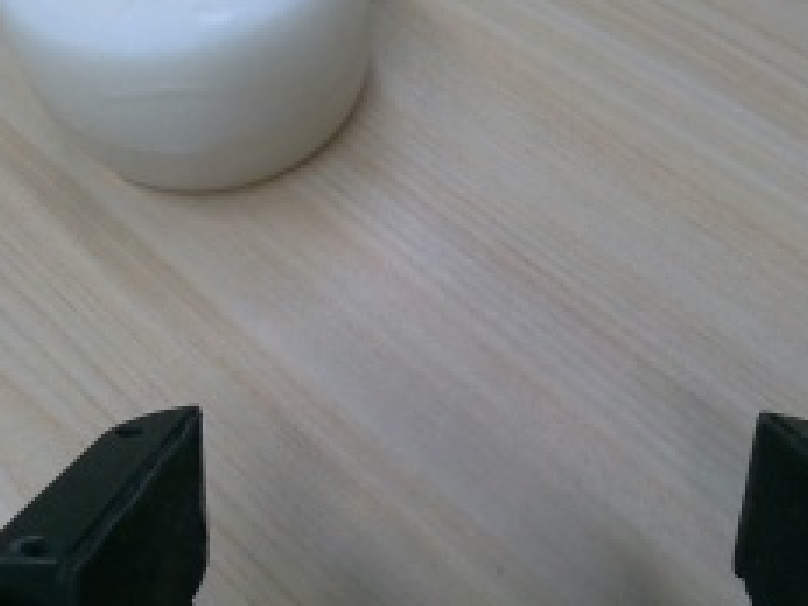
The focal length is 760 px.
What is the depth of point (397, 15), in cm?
16.5
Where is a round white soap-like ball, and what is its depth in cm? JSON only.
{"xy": [201, 71], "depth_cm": 11.7}
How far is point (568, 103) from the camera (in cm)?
15.5
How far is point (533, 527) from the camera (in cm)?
12.5
